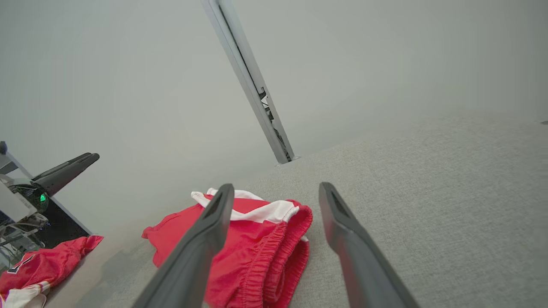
**delta depth point 368,89 vs point 324,260? Use mm. Roughly is fine. Just the number.**
443

**delta depth point 394,36 vs the waistband at pixel 274,252? Use mm. Roughly is fine. Just the number.**
402

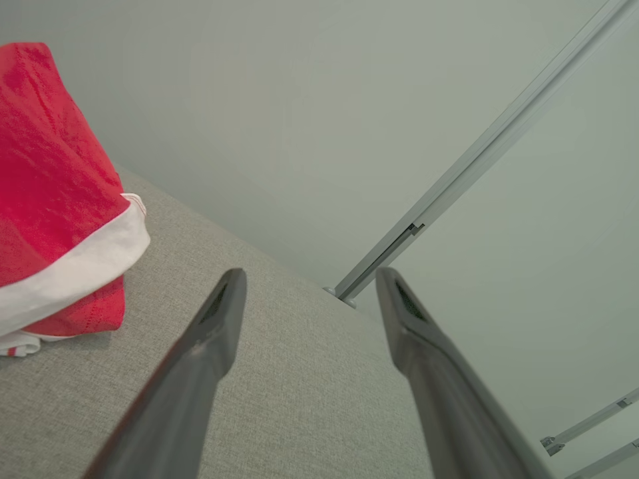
**delta depth point 430,163 vs point 140,293? Use mm. Roughly is fine. Just the number.**
422

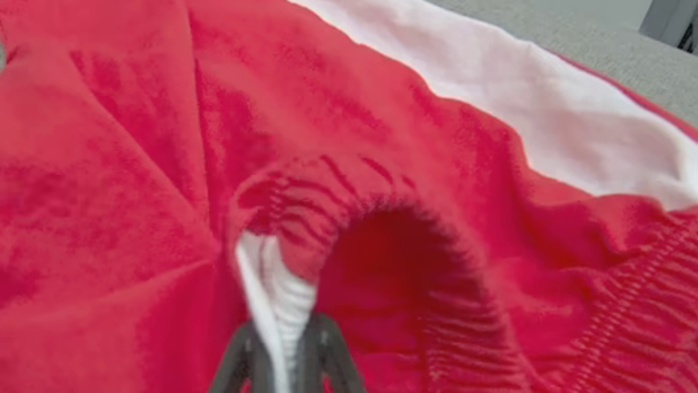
**delta depth point 469,120 vs the elastic waistband at pixel 278,280? Use mm. Roughly is fine. Just the number.**
104

